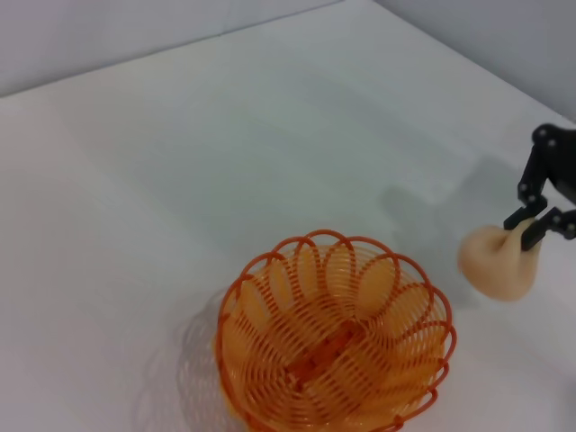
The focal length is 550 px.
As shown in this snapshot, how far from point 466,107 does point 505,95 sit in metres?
0.113

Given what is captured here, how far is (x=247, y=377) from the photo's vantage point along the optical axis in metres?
0.334

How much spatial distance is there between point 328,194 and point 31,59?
0.904 feet

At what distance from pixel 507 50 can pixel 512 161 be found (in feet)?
0.809

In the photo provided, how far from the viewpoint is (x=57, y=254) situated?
1.184 feet

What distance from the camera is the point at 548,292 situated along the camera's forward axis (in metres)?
0.513

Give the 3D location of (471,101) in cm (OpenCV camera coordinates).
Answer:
(25.9, -16.1, 75.7)

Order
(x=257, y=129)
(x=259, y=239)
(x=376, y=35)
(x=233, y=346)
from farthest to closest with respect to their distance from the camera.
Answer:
(x=376, y=35) → (x=257, y=129) → (x=259, y=239) → (x=233, y=346)

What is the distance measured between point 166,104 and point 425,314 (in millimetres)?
302

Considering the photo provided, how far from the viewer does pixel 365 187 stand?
531 millimetres

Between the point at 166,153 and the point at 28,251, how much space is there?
0.150 m

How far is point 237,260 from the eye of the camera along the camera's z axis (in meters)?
0.410

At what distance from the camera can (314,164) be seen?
530 millimetres

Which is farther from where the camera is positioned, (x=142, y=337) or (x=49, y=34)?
(x=49, y=34)

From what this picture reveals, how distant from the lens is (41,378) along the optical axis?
302mm

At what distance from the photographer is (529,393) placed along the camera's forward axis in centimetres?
41.5

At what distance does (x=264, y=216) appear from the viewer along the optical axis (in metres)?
0.453

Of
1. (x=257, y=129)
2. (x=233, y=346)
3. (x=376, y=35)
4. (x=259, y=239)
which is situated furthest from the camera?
(x=376, y=35)

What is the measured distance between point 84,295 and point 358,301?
18.9 cm

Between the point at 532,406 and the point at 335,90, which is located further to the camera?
the point at 335,90

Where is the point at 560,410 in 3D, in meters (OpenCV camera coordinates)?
(0.208, 0.144, 0.413)

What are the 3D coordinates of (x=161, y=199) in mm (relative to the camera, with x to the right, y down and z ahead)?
(-94, -15, 428)

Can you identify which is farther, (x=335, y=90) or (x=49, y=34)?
(x=335, y=90)
